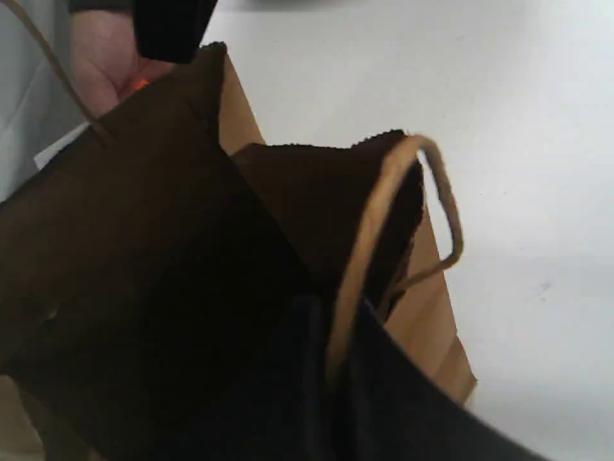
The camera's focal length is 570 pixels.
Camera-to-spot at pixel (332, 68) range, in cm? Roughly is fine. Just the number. 65
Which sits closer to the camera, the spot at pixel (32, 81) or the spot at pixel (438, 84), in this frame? spot at pixel (438, 84)
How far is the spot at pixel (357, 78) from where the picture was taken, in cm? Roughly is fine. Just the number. 63
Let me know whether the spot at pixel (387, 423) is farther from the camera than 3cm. yes
